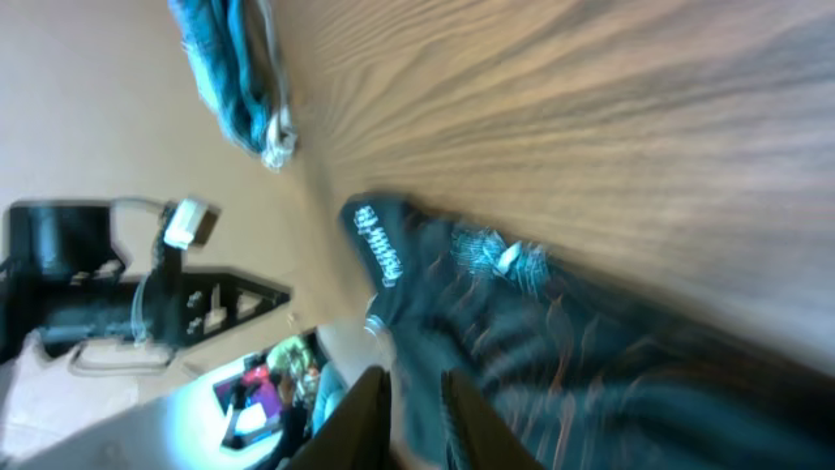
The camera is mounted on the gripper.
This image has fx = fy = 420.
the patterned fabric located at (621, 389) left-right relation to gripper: Right
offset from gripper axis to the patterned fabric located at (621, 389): 69 mm to the right, 34 mm down
